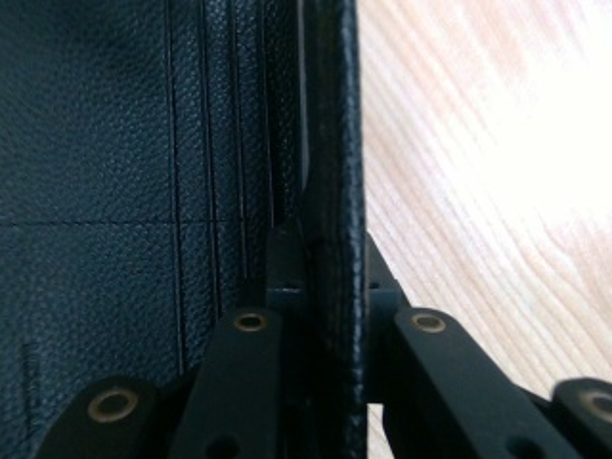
Please tell me the depth of the spot at (43, 224) as seen from the camera. Answer in centimeters. Just the number.

11.9

Please tell me the depth of the spot at (329, 316) as seen from the camera. Answer in centimeters. Just the number.

7.3

Please tell me the depth of the spot at (375, 259) as seen from the camera. Answer in centimeters. Just the number.

9.0

Please tell me the depth of the spot at (446, 245) as seen from the camera. Answer in centimeters. Just the number.

17.4

Please tell me the depth of the spot at (437, 333) as seen from the camera. Answer in centimeters. Just the number.

7.1

Please tell me the depth of the spot at (523, 301) as seen from the camera. Answer in centimeters. Just the number.

18.8

